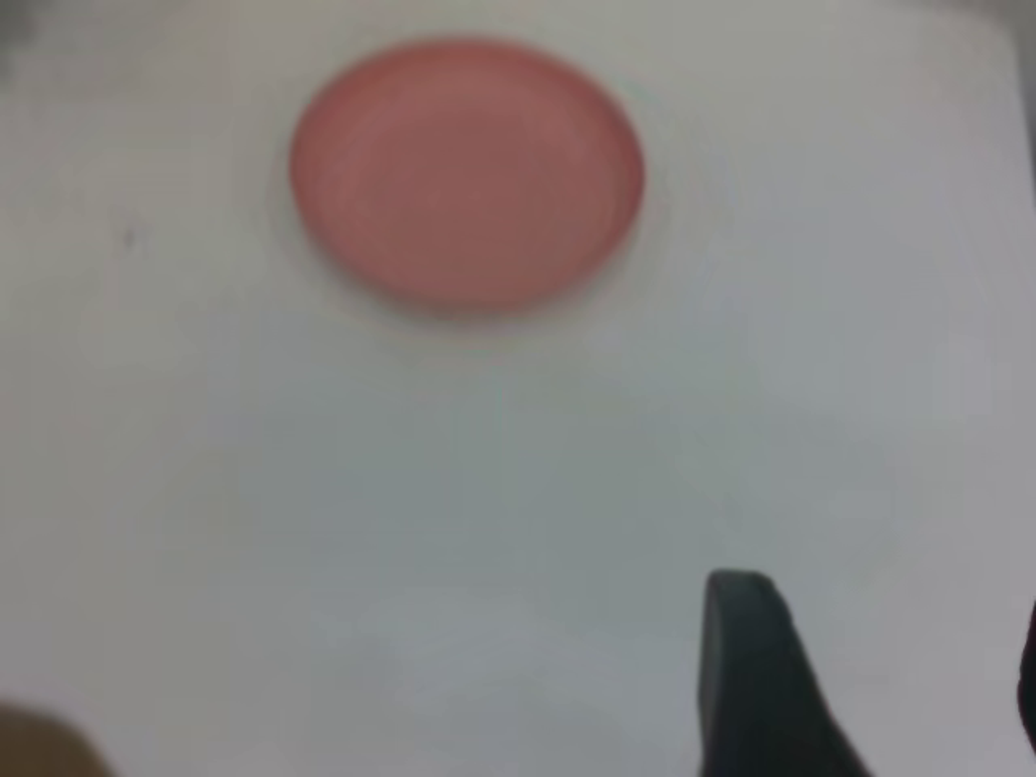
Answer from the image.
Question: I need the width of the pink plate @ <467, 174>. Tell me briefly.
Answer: roughly 0.205 metres

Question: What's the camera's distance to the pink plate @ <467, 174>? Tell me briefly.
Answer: Estimated at 0.583 metres.

